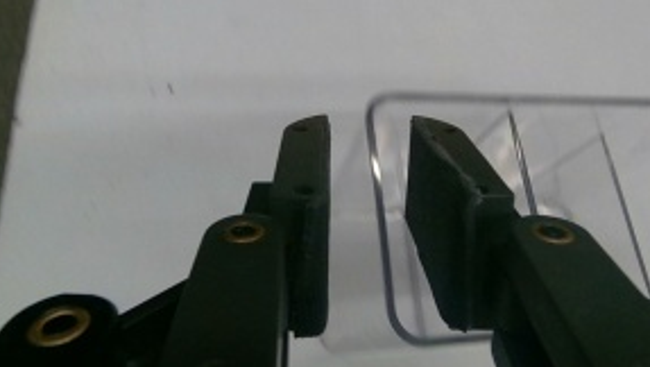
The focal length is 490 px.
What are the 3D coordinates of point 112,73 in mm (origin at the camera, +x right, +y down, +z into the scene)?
(-97, -50, 224)

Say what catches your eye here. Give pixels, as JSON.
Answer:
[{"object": "clear organizer", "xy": [580, 198]}]

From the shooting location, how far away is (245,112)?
22.9 centimetres

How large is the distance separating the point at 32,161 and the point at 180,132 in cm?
6.0

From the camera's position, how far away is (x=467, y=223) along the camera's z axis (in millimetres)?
83

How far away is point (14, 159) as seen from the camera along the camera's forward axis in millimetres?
204

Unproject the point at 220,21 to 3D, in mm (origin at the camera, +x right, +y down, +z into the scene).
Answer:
(-52, -81, 243)

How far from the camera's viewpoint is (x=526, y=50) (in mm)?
267

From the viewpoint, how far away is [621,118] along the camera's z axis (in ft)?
0.856

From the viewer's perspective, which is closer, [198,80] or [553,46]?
[198,80]

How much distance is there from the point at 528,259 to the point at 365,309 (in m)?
0.144

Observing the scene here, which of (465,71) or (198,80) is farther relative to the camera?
(465,71)

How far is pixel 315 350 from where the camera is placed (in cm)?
19.8

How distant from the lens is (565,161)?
0.247 meters

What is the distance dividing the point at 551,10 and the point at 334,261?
199 millimetres

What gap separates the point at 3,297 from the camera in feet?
0.614

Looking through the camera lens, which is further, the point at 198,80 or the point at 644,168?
the point at 644,168

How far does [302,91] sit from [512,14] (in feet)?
0.443
